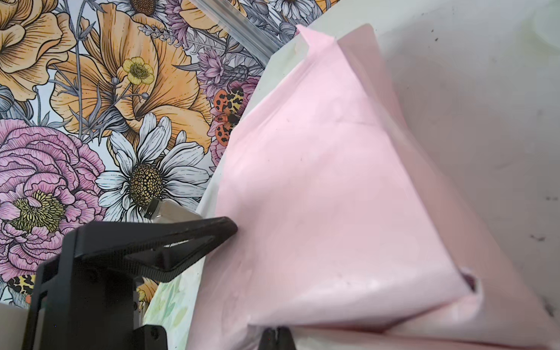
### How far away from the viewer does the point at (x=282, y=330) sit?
Looks like 8.4 centimeters.

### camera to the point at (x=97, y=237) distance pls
I'd say 13.1 centimeters.

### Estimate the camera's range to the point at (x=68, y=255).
Close to 12.7 centimeters.

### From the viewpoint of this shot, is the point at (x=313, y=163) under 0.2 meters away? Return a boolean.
True

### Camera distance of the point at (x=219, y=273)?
It's about 13.5 centimeters away.

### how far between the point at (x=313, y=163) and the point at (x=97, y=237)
About 11.8 centimeters.

